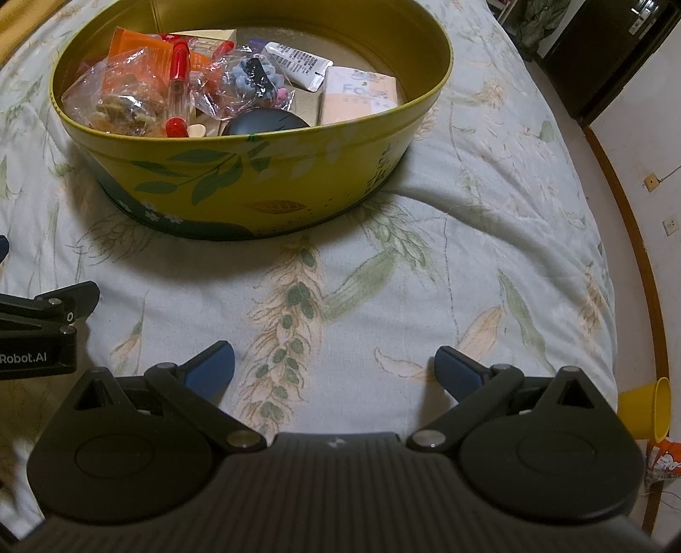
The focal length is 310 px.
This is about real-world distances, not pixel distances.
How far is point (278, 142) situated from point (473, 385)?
112 millimetres

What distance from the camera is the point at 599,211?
1.224 meters

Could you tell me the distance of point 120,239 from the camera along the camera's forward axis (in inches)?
6.28

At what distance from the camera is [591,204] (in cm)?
122.5

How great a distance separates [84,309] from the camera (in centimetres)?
12.7

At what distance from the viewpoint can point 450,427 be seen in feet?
0.198

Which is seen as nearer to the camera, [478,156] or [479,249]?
[479,249]

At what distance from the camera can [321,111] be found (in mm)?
181

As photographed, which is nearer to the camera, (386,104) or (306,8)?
(386,104)

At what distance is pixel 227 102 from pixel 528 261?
0.761 ft

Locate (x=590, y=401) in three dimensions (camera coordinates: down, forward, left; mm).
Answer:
(35, 59, -67)

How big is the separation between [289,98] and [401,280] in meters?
0.151

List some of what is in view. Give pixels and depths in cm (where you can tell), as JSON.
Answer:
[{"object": "round yellow tin", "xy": [264, 179], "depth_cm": 12.7}, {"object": "yellow cup", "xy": [647, 409]}, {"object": "dark door", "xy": [617, 55]}, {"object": "pale box", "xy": [358, 96], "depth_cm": 18.6}, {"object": "red tube", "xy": [179, 85], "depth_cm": 13.5}, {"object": "orange packet", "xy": [136, 47], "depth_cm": 13.2}]

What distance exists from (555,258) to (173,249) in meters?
0.265

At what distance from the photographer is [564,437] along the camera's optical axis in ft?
0.152

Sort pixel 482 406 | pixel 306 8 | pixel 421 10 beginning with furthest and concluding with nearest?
pixel 306 8, pixel 421 10, pixel 482 406

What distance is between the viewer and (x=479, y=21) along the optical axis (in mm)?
369

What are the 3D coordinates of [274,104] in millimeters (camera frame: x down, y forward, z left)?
(-111, 188, 41)
